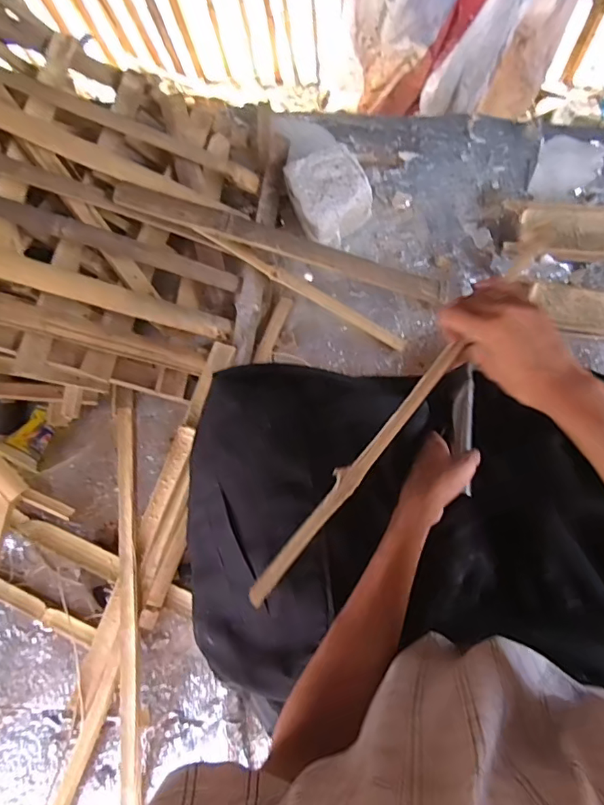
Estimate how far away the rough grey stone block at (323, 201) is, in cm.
81.2
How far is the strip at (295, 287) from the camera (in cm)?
76.6
